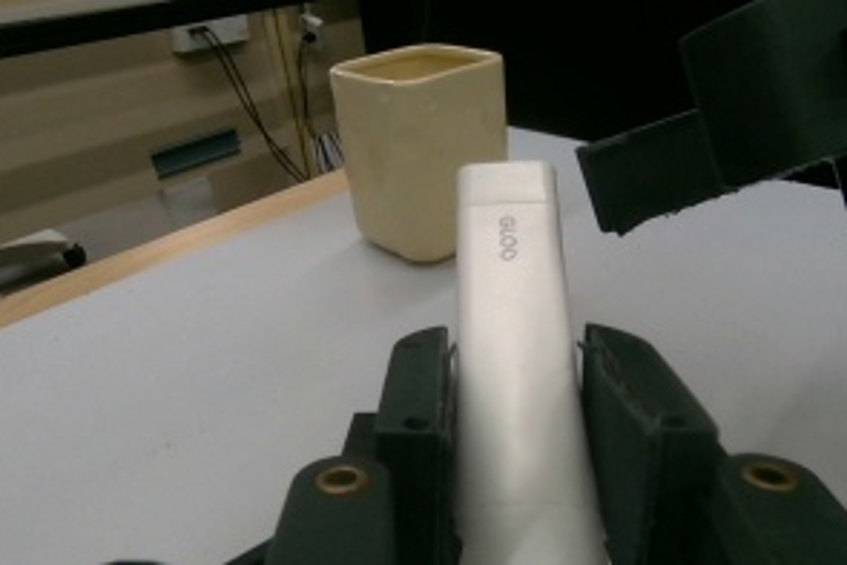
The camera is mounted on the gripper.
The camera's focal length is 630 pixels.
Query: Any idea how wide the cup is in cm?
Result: 9.5cm
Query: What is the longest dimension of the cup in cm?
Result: 13.9cm
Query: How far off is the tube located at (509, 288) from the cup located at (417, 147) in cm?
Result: 25.9cm
